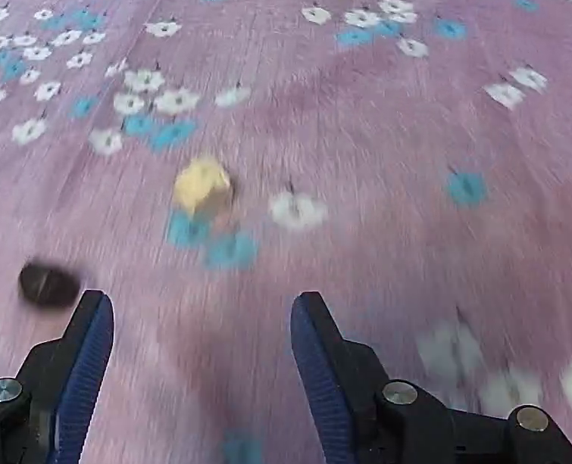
So how far away from us is the surface at (498, 149) in this picture?
a. 9.4 in
b. 20.1 in

a

What is the distance between the camera and the surface at (565, 365)?
a. 13.2 in
b. 25.8 in
c. 6.7 in
d. 3.4 in

c

How much distance separates the camera from the surface at (51, 211)?
a. 8.7 in
b. 33.4 in
c. 65.7 in
d. 17.0 in

a

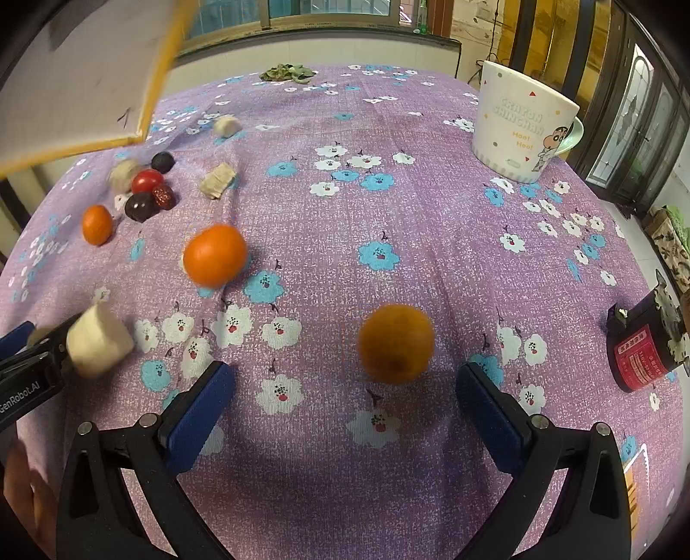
So how far away from us is the surface at (153, 138) in this picture?
a. 7.2 in
b. 10.9 in

b

What is the distance between the camera and the surface at (353, 258)?
a. 3.2 in
b. 5.7 in

b

How much distance separates the camera from the surface at (388, 172)?
a. 7.5 in
b. 4.1 in

a

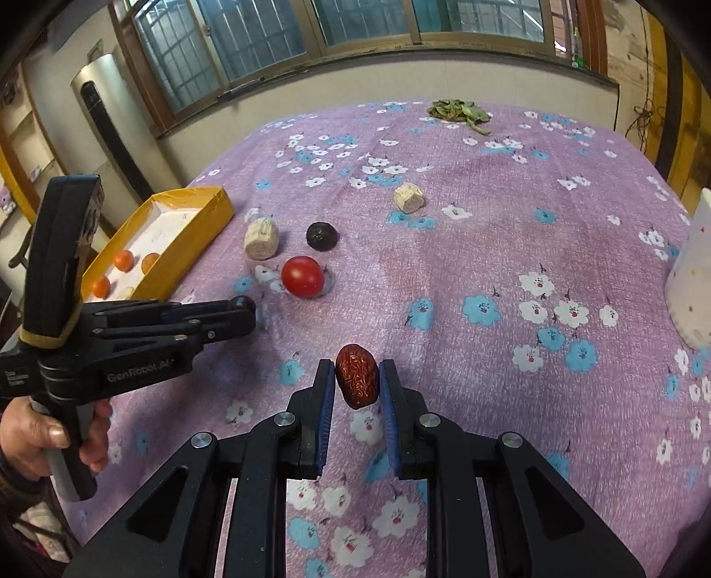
So how far away from us is the surface at (297, 439) in this picture?
a. 4.4 in
b. 2.9 in

b

What is the distance between the camera and the surface at (466, 362)?
a. 10.5 in
b. 5.7 in

b

How much distance separates the camera from the surface at (195, 146)?
a. 56.0 in
b. 121.5 in

a

